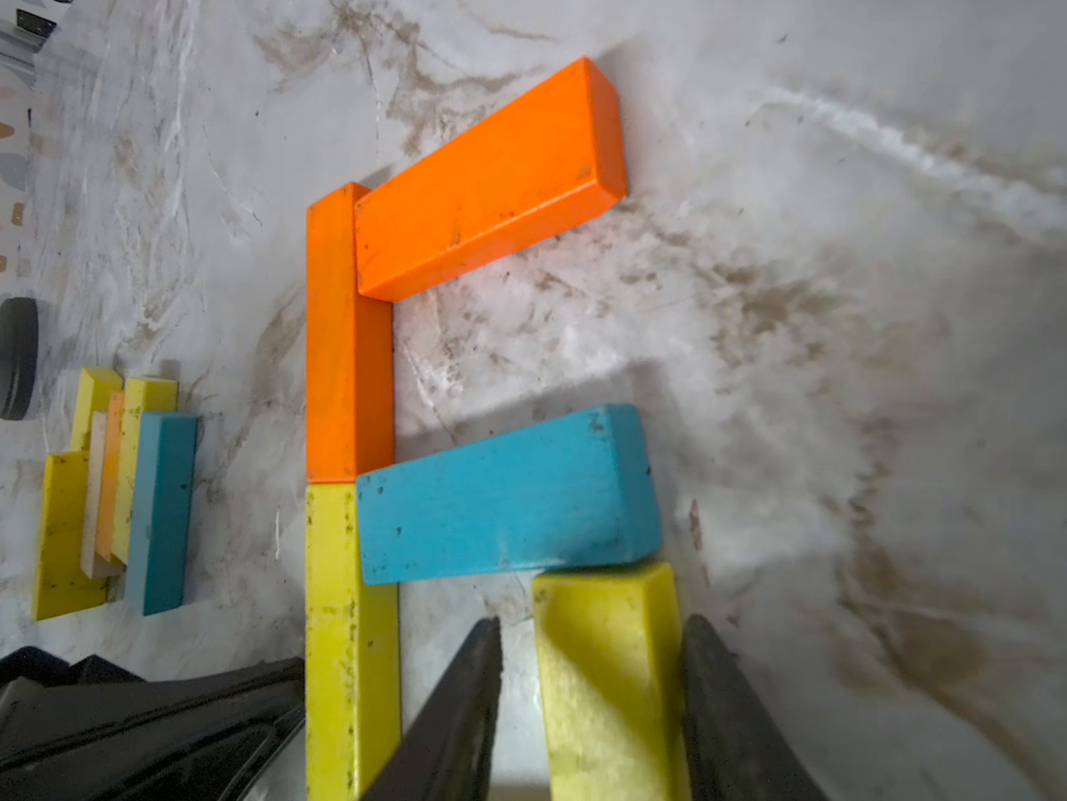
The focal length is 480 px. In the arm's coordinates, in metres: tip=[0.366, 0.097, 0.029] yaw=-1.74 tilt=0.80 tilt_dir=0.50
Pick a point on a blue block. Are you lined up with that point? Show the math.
Blue block: at (541, 497)
Where the gripper would land, going straight down: (596, 642)
Offset right in the picture ≈ -0.013 m
Offset up in the picture ≈ 0.026 m
Picture right, in the arm's axes = (cos(yaw), sin(yaw)) = (cos(-1.74), sin(-1.74)) = (-0.168, -0.986)
Picture up, in the arm's axes = (-sin(yaw), cos(yaw)) = (0.986, -0.168)
Move = offset right × picture right + offset up × picture up = -0.013 × (-0.168, -0.986) + 0.026 × (0.986, -0.168) = (0.028, 0.008) m
Goal = tip + move = (0.366, 0.097) + (0.028, 0.008) = (0.394, 0.105) m
Distance to move = √(0.028² + 0.008²) = 0.029 m
Lined up (within 0.02 m)? 0.029 ≥ 0.02, so no
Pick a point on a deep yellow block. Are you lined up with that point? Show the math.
Deep yellow block: at (352, 610)
Where the gripper would land, going straight down: (596, 642)
Offset right in the picture ≈ -0.084 m
Offset up in the picture ≈ -0.008 m, after correcting for the viewing angle (in raw pixels, the point is above the landing spot)
Picture right, in the arm's axes = (cos(yaw), sin(yaw)) = (cos(-1.74), sin(-1.74)) = (-0.168, -0.986)
Picture up, in the arm's axes = (-sin(yaw), cos(yaw)) = (0.986, -0.168)
Move = offset right × picture right + offset up × picture up = -0.084 × (-0.168, -0.986) + (-0.008) × (0.986, -0.168) = (0.006, 0.084) m
Goal = tip + move = (0.366, 0.097) + (0.006, 0.084) = (0.372, 0.181) m
Distance to move = √(0.006² + 0.084²) = 0.084 m
Lined up (within 0.02 m)? 0.084 ≥ 0.02, so no
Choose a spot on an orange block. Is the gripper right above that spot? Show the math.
Orange block: at (527, 174)
Where the gripper would land, going straight down: (596, 642)
Offset right in the picture ≈ -0.016 m
Offset up in the picture ≈ 0.096 m
Picture right, in the arm's axes = (cos(yaw), sin(yaw)) = (cos(-1.74), sin(-1.74)) = (-0.168, -0.986)
Picture up, in the arm's axes = (-sin(yaw), cos(yaw)) = (0.986, -0.168)
Move = offset right × picture right + offset up × picture up = -0.016 × (-0.168, -0.986) + 0.096 × (0.986, -0.168) = (0.097, 0.000) m
Goal = tip + move = (0.366, 0.097) + (0.097, 0.000) = (0.463, 0.097) m
Distance to move = √(0.097² + 0.000²) = 0.097 m
Lined up (within 0.02 m)? 0.097 ≥ 0.02, so no
